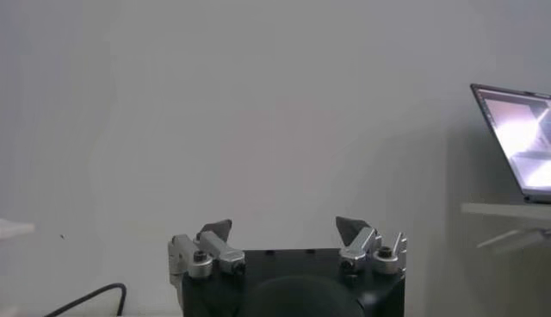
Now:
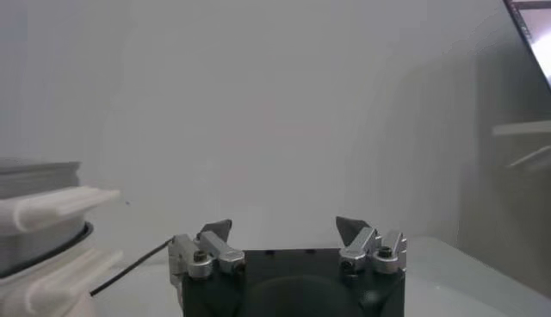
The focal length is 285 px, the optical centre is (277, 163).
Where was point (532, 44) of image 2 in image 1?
[496, 130]
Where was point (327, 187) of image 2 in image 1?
[293, 246]
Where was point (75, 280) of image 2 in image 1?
out of view
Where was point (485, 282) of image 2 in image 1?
out of view
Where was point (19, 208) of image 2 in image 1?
out of view
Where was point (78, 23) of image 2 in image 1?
[55, 37]
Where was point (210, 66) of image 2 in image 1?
[188, 103]
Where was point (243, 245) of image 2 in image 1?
hidden
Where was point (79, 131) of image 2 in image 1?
[25, 147]
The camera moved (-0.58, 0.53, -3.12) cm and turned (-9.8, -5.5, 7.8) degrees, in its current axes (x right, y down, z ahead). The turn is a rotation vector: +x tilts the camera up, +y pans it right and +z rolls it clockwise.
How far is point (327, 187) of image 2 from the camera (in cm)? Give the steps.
In image 1: (293, 246)
Lens distortion: small
Corrected for the turn = (293, 246) rotated by (9.8, 5.5, -7.8) degrees = (327, 191)
Disparity in y = 191 - 187 = 4 px, too small to triangulate
Depth by eye ~ 57.1 cm
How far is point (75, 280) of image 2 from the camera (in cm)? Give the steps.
In image 1: out of view, so can't triangulate
Depth by eye ~ 21.3 cm
